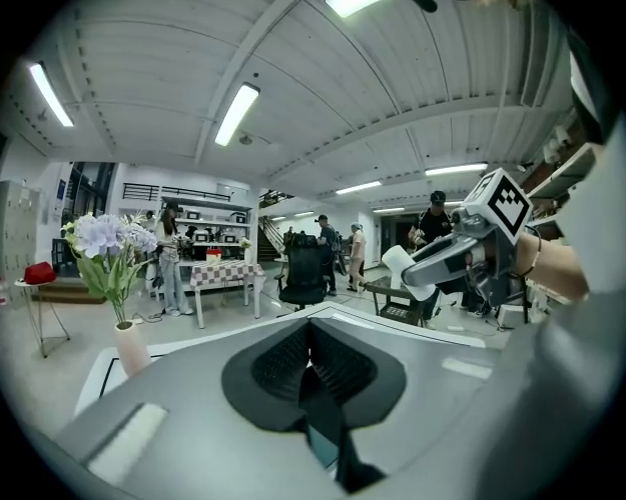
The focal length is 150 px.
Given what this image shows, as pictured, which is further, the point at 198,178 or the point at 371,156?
the point at 198,178

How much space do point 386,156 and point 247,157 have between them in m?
2.98

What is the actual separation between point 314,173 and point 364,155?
1402 millimetres

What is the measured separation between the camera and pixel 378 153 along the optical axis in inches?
102.67

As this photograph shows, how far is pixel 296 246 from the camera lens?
203.3 cm

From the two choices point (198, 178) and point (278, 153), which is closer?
point (278, 153)

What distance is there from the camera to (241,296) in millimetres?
2695

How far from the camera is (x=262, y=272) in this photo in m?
1.92

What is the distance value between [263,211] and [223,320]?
4489mm

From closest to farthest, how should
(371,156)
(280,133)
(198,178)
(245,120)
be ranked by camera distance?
(245,120), (280,133), (371,156), (198,178)

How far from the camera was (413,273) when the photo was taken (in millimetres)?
160

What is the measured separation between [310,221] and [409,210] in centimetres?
367.5

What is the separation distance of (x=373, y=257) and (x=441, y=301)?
10.709ft

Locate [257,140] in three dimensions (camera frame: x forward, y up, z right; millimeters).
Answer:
(2303, 2020, -1008)

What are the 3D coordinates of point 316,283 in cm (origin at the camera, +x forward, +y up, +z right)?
(201.0, -45.5, 4.1)

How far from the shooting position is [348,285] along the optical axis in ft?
12.52

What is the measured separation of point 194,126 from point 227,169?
1.61m

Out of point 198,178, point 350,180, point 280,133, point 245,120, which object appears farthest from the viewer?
point 198,178

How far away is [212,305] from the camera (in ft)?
7.03

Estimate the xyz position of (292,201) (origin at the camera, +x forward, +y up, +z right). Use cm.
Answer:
(524.7, 175.6, -72.1)

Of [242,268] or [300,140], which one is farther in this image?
[300,140]

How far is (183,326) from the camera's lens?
141.7 cm

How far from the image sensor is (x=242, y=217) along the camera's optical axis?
309.6 centimetres
